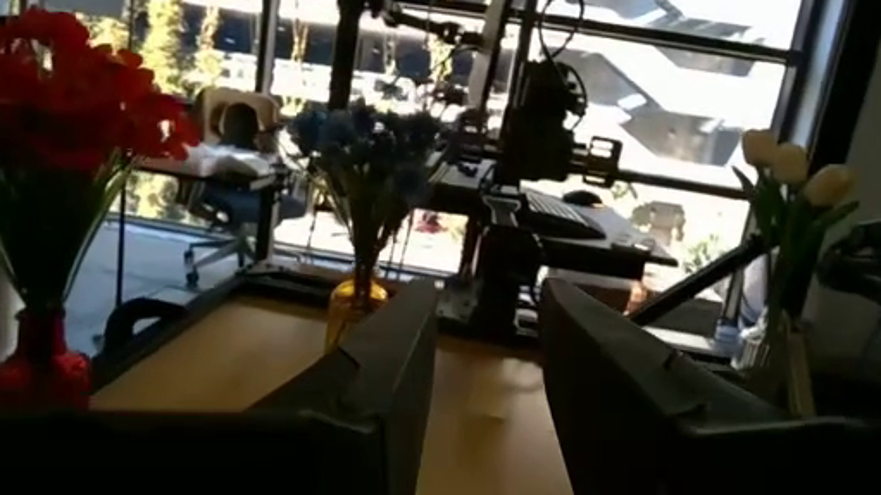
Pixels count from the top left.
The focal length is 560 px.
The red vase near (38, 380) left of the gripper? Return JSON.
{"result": true}
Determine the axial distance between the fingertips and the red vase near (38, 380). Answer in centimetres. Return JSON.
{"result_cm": 22.0}
